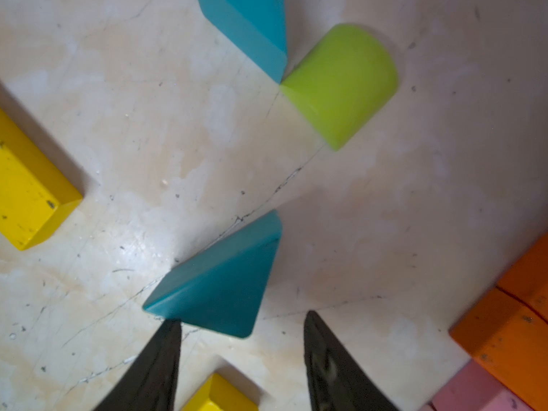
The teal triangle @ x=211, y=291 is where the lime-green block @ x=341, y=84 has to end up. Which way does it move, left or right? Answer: left
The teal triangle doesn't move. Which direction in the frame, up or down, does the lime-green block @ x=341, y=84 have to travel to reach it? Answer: down
